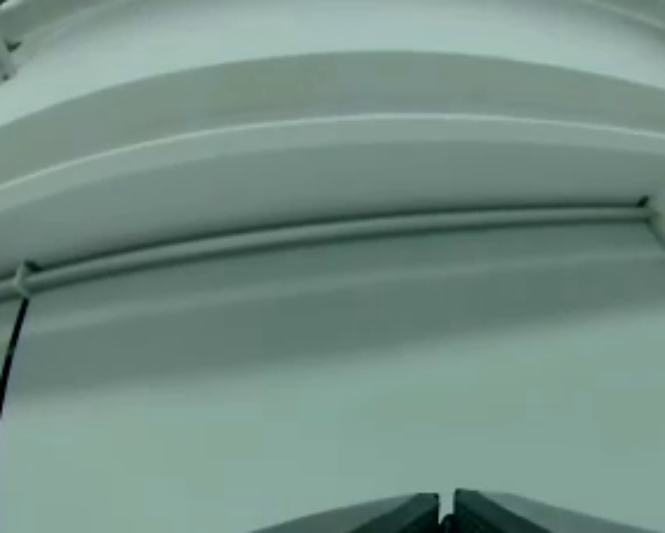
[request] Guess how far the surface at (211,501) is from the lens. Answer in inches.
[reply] Estimated at 21.1 inches.
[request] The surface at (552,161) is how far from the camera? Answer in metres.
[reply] 0.734 metres.
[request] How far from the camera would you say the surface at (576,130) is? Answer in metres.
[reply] It's about 0.736 metres away.
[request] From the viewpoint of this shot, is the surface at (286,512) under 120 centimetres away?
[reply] yes
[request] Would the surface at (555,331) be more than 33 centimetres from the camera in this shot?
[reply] yes
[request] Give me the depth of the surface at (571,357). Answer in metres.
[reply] Its depth is about 0.590 metres.
